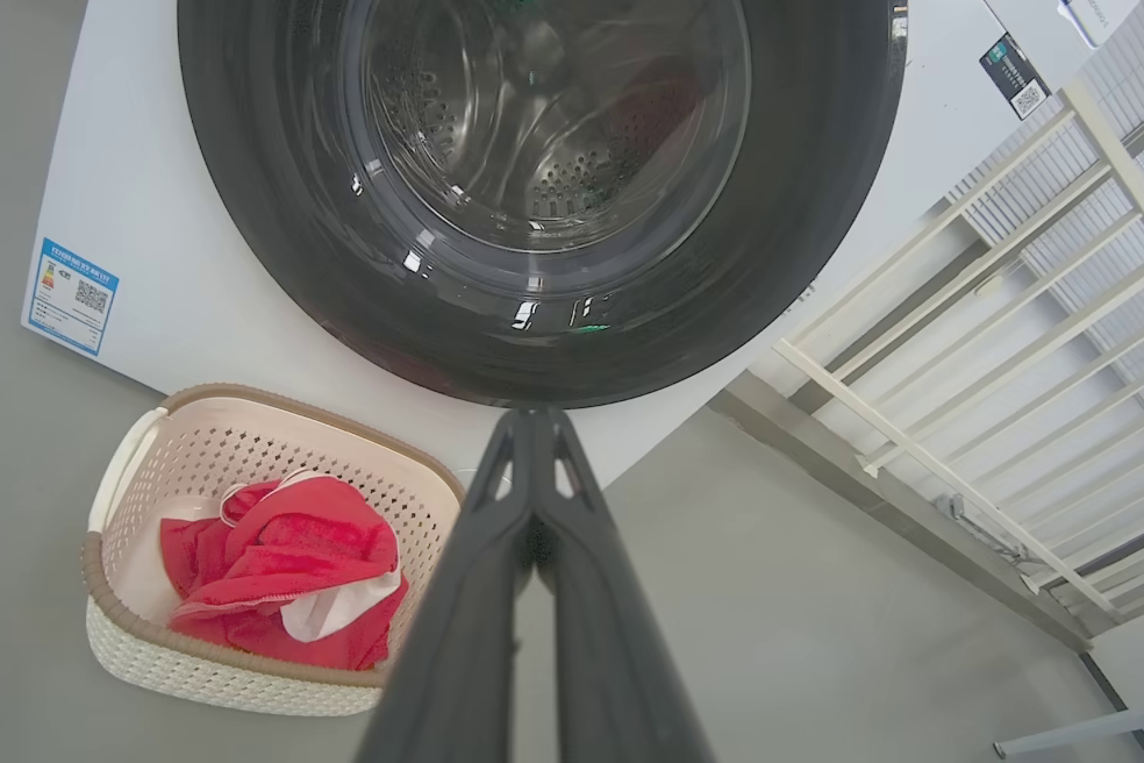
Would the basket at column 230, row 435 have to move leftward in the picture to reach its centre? No.
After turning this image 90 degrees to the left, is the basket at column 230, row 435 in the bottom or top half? Bottom.
